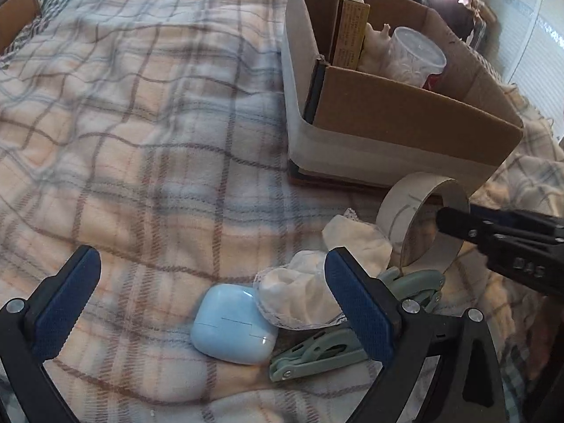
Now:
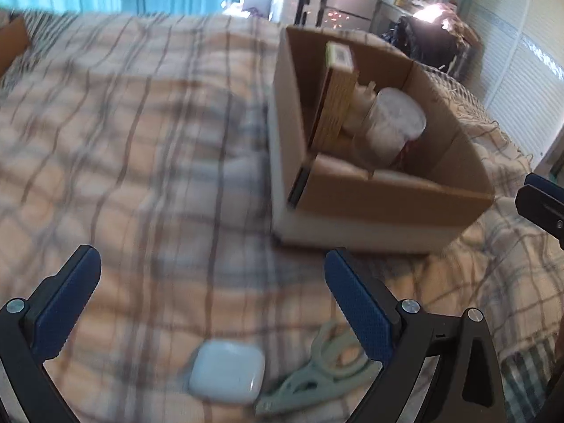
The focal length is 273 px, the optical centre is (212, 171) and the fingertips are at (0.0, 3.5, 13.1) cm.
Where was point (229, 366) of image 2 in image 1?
[238, 317]
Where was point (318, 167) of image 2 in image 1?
[333, 69]
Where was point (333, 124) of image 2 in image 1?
[349, 59]
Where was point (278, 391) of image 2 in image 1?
[297, 353]
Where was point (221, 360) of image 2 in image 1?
[229, 309]
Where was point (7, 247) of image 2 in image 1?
[3, 183]
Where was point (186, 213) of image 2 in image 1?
[195, 143]
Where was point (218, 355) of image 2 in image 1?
[226, 302]
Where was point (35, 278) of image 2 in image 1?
[30, 214]
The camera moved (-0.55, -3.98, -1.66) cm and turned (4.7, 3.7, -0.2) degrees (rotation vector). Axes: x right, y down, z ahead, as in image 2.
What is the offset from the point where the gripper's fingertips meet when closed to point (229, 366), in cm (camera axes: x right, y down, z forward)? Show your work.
Match in image 1: (238, 317)
Lens distortion: too large to triangulate
Estimated depth ≈ 15.1 cm
Right of the camera ≈ 1.2 cm
Down from the camera ≈ 13.3 cm
From the fingertips = (right, down, depth) − fingertips = (1.2, 13.3, 15.1) − (0.0, 3.5, 13.1) = (1.2, 9.8, 2.0) cm
Would closing now pinch that exact spot? no
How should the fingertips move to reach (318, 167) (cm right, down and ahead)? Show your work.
Match in image 1: (333, 69)
Lens distortion: too large to triangulate
Estimated depth ≈ 14.6 cm
Right of the camera ≈ 6.0 cm
Down from the camera ≈ -0.2 cm
From the fingertips = (right, down, depth) − fingertips = (6.0, -0.2, 14.6) − (0.0, 3.5, 13.1) = (6.0, -3.7, 1.5) cm
Would closing now pinch that exact spot? no
